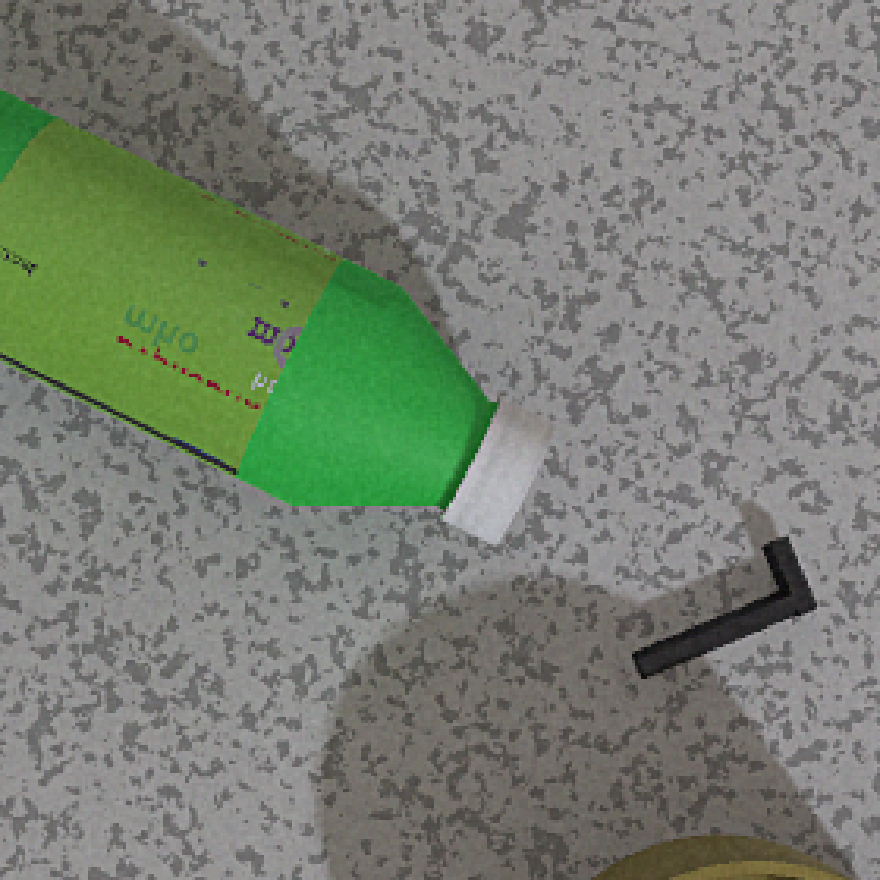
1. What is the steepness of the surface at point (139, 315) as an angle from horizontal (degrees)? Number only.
12
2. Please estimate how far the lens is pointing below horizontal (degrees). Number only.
86
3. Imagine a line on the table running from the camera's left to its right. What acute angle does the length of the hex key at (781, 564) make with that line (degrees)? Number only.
23
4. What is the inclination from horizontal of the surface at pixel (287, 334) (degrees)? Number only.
10
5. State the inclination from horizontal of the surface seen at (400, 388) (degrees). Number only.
30
